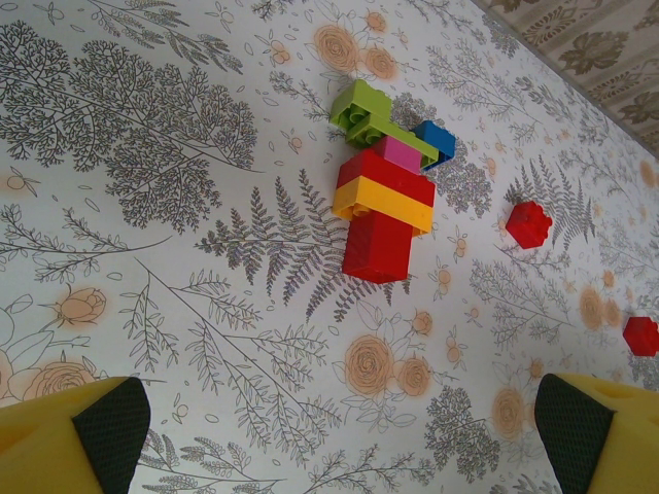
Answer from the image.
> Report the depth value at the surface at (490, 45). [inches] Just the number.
16.4
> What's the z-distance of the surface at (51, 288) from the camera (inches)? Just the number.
7.6
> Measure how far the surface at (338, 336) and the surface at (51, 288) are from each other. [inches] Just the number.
6.4
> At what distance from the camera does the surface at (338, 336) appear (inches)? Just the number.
10.5
